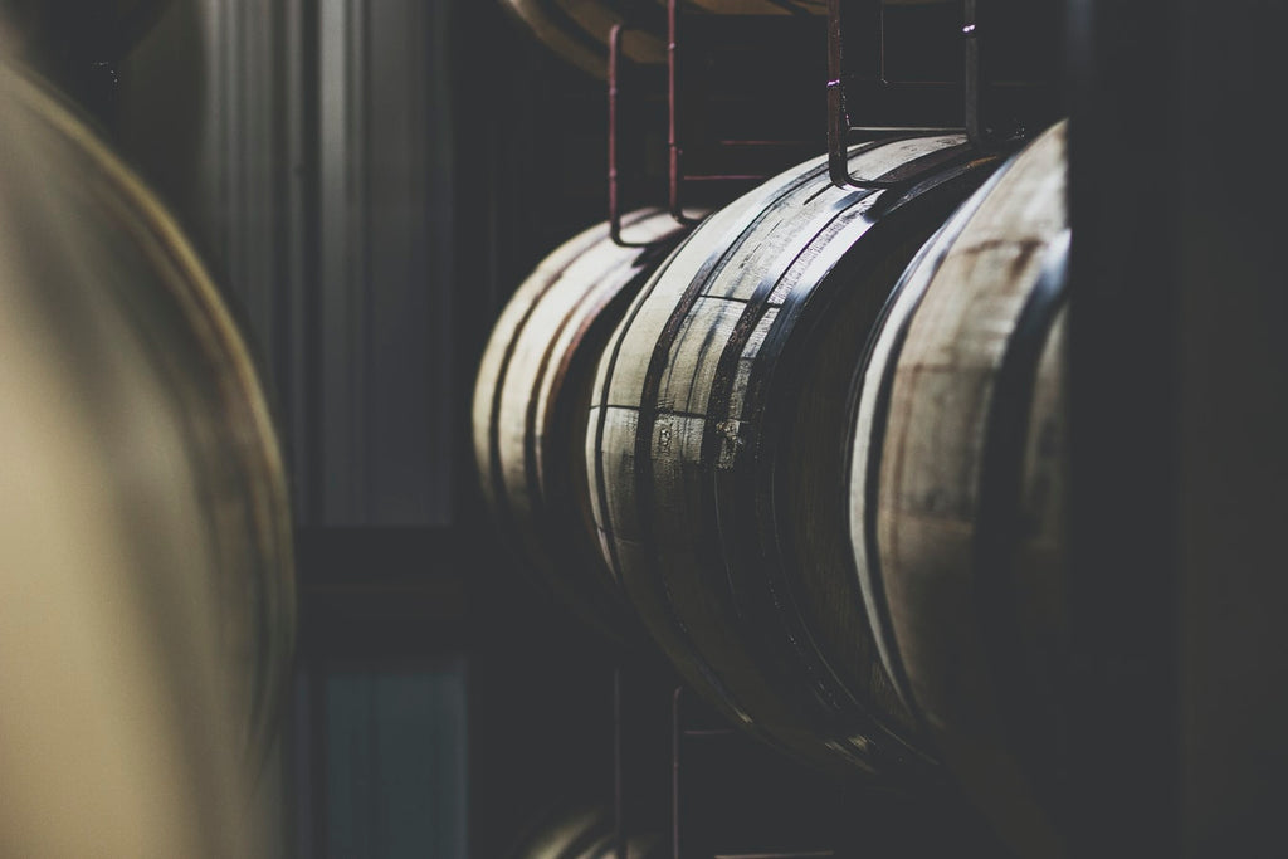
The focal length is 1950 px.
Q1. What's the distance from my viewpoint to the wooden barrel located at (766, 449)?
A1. 1.97 m

